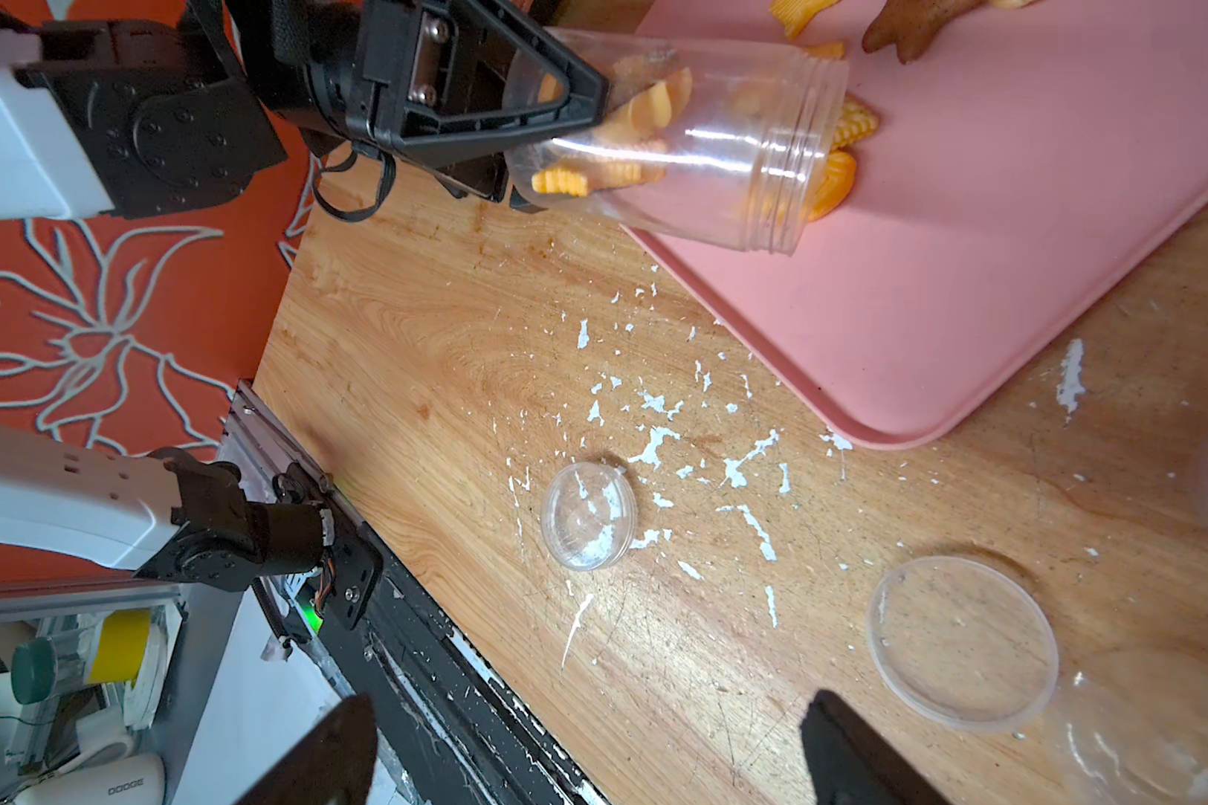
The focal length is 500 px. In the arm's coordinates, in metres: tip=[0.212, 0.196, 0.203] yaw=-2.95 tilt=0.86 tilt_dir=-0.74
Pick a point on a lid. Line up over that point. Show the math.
Lid: pixel (960, 633)
Where the gripper would land: (809, 609)
Offset right in the picture ~ 0.060 m
Offset up in the picture ~ -0.005 m
Picture right, in the arm's axes = (cos(yaw), sin(yaw)) = (cos(-2.95), sin(-2.95)) = (-0.982, -0.190)
Picture up, in the arm's axes = (-sin(yaw), cos(yaw)) = (0.190, -0.982)
Move = offset right * picture right + offset up * picture up = 0.060 * (-0.982, -0.190) + (-0.005) * (0.190, -0.982) = (-0.060, -0.006) m
New position = tip + move = (0.212, 0.196) + (-0.060, -0.006) = (0.152, 0.190) m
Distance to move = sqrt((-0.060)**2 + (-0.006)**2) = 0.060 m
Lined up already (within 0.02 m)? 0.060 >= 0.02, so no
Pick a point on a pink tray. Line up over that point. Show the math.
Pink tray: pixel (1074, 119)
Where the gripper would land: (809, 609)
Offset right in the picture ~ 0.120 m
Offset up in the picture ~ 0.197 m
Picture right, in the arm's axes = (cos(yaw), sin(yaw)) = (cos(-2.95), sin(-2.95)) = (-0.982, -0.190)
Picture up, in the arm's axes = (-sin(yaw), cos(yaw)) = (0.190, -0.982)
Move = offset right * picture right + offset up * picture up = 0.120 * (-0.982, -0.190) + 0.197 * (0.190, -0.982) = (-0.080, -0.216) m
New position = tip + move = (0.212, 0.196) + (-0.080, -0.216) = (0.132, -0.020) m
Distance to move = sqrt((-0.080)**2 + (-0.216)**2) = 0.230 m
Lined up already (within 0.02 m)? 0.230 >= 0.02, so no
